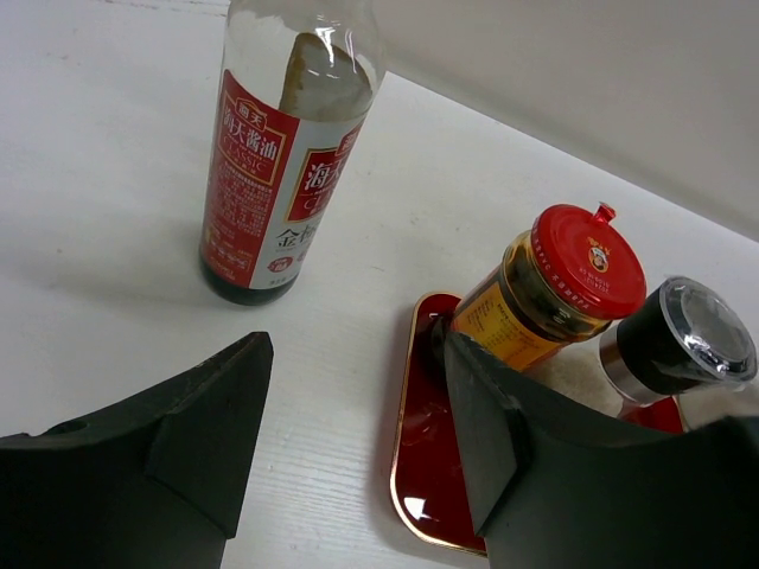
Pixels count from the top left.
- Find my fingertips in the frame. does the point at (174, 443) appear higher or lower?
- Lower
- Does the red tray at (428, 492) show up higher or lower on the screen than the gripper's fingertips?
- Lower
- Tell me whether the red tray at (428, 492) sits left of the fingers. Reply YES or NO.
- NO
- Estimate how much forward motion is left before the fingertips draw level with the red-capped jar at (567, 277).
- 5.8 cm
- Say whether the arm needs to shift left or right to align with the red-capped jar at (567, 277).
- Right
